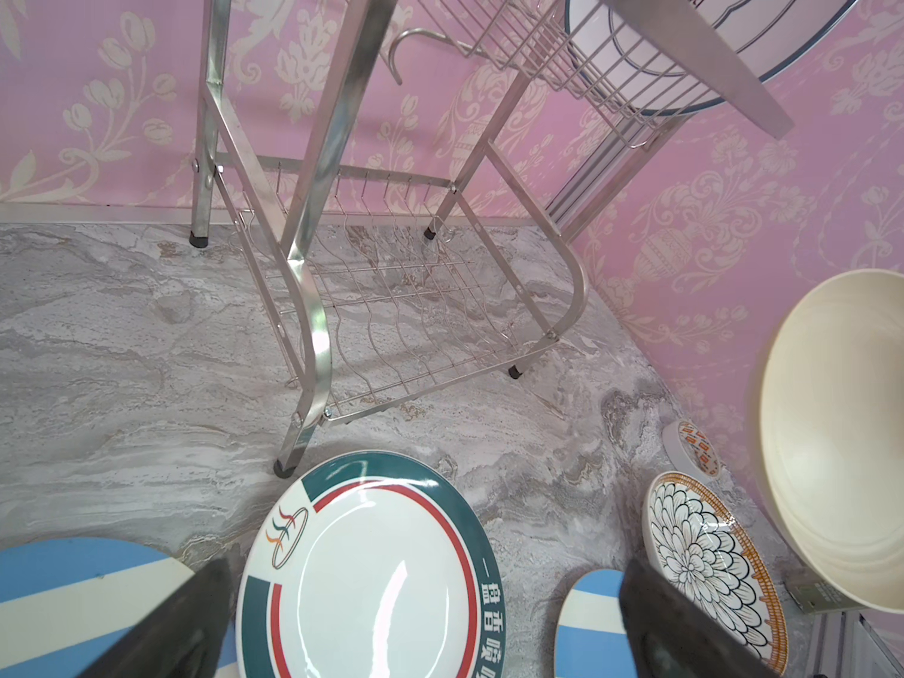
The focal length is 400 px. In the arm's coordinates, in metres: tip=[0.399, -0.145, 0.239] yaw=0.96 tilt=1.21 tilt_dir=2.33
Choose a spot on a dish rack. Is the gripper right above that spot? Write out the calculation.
Dish rack: at (403, 307)
Going straight down, the gripper lands at: (254, 661)
Error right in the picture ≈ 0.095 m
Error up in the picture ≈ 0.331 m
Picture right, in the arm's axes = (cos(yaw), sin(yaw)) = (cos(0.96), sin(0.96)) = (0.574, 0.819)
Picture up, in the arm's axes = (-sin(yaw), cos(yaw)) = (-0.819, 0.574)
Move = error right · picture right + error up · picture up = 0.095 · (0.574, 0.819) + 0.331 · (-0.819, 0.574) = (-0.217, 0.268) m
New position = tip + move = (0.399, -0.145) + (-0.217, 0.268) = (0.182, 0.123) m
Length of the move = √((-0.217)² + 0.268²) = 0.345 m
Lined up (within 0.02 m)? 0.345 ≥ 0.02, so no
